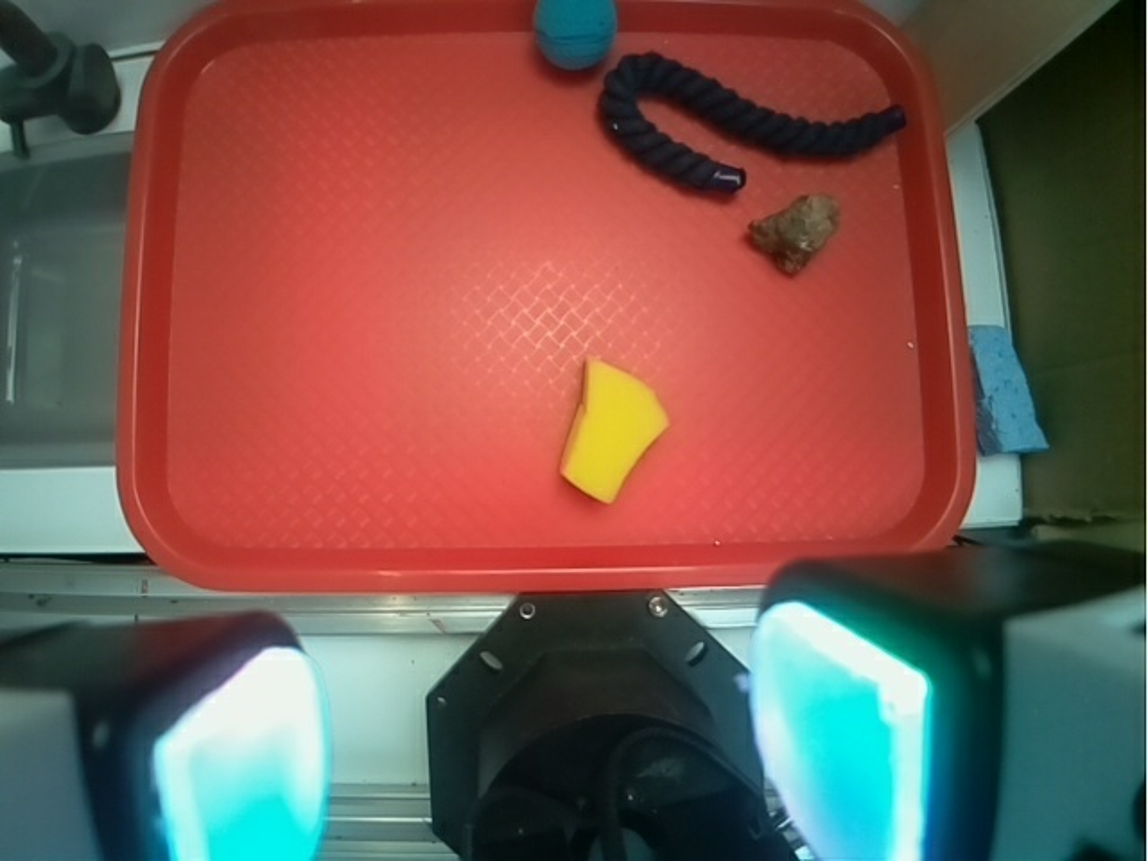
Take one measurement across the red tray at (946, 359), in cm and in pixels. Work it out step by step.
Real size ≈ 41.4 cm
Edge pixels: (124, 296), (960, 296)
Size in the image = 960 − 124 = 836 px
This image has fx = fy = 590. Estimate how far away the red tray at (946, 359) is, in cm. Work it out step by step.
Distance from the camera = focal length × real size ÷ size in the image = 590 × 41.4 ÷ 836 = 29.2 cm
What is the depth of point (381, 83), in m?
0.299
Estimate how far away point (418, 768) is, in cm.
28.5
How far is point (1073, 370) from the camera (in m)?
0.268
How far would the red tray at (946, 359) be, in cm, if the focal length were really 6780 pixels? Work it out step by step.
Distance from the camera = focal length × real size ÷ size in the image = 6780 × 41.4 ÷ 836 = 335.8 cm
